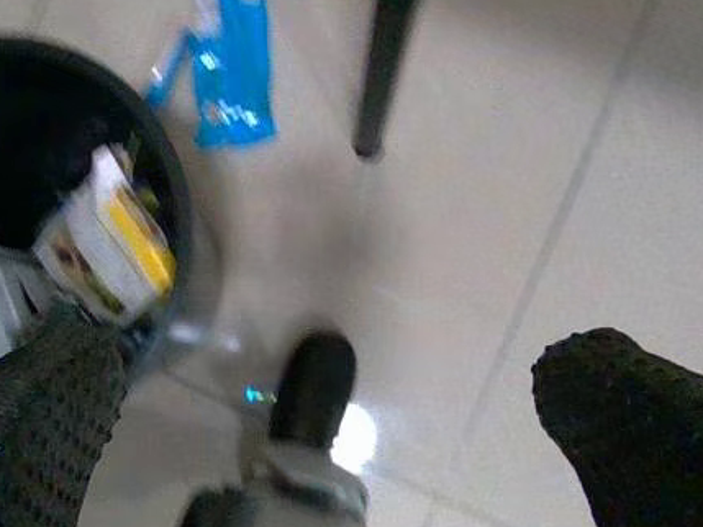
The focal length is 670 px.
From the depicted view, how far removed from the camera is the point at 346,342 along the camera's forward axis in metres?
0.607

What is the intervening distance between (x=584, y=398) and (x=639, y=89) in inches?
25.03

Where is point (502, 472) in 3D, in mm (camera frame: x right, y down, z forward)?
(139, 196, 621)

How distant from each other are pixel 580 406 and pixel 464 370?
0.544 m

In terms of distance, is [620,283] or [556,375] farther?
[620,283]

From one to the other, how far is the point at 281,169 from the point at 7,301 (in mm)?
271

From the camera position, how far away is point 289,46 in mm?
635

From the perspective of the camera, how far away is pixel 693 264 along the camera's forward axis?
25.52 inches

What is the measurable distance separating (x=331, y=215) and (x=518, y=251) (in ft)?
0.588

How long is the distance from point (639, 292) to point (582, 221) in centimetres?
8.5

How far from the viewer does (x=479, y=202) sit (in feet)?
2.093

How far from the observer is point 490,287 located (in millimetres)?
634

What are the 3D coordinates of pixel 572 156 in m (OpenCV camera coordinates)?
(0.206, -0.100, 0.647)

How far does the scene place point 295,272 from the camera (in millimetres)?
624

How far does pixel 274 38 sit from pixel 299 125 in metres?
0.087

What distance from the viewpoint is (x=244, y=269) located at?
62.0 centimetres

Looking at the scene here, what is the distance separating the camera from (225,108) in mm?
610

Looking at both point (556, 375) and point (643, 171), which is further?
point (643, 171)

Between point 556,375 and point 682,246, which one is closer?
point 556,375

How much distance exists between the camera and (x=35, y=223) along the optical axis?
1.801 feet

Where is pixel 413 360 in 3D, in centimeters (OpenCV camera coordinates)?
(5.7, 9.3, 62.6)
